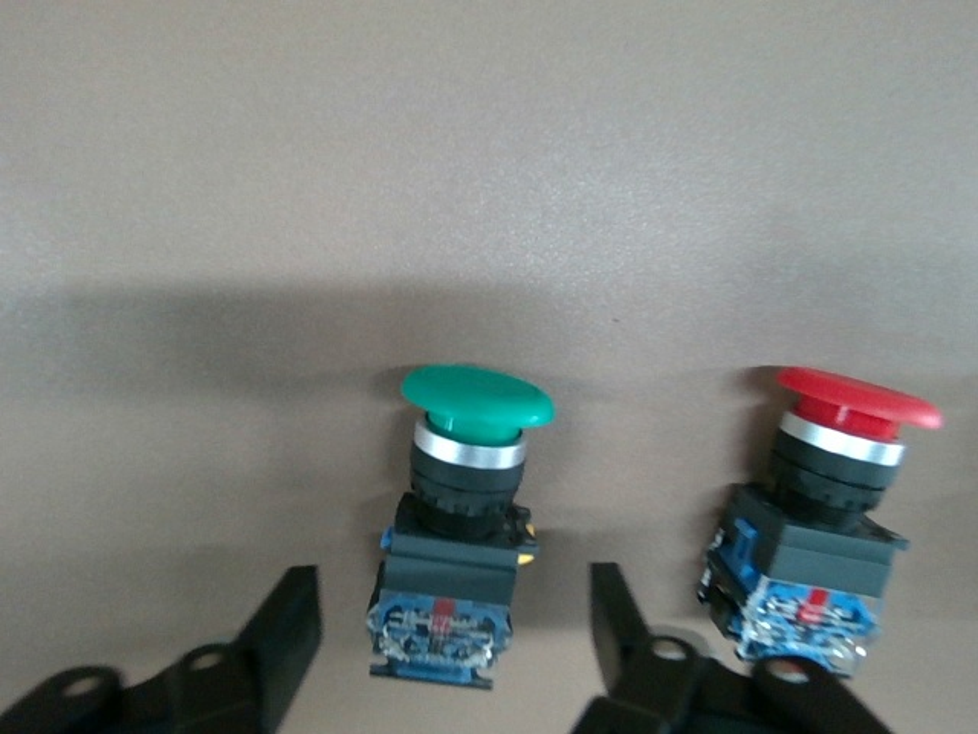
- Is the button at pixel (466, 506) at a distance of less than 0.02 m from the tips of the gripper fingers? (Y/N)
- N
